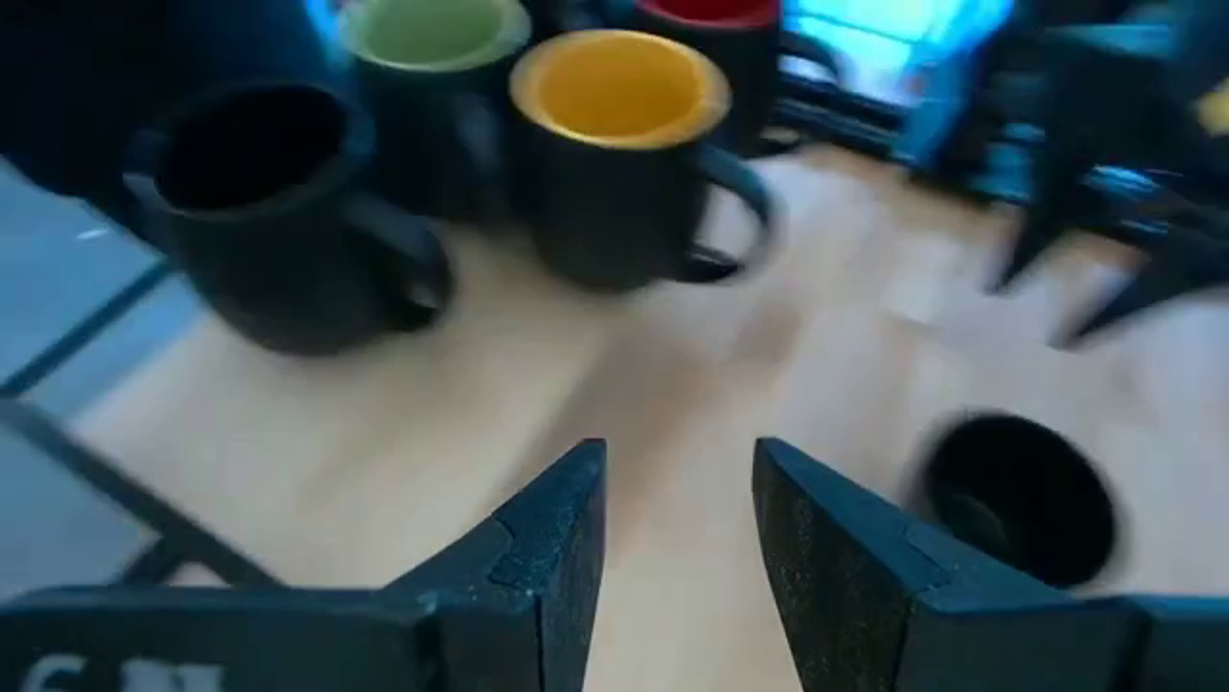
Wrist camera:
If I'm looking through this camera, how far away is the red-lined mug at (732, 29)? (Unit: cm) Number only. 31.0
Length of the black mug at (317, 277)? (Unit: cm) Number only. 12.1
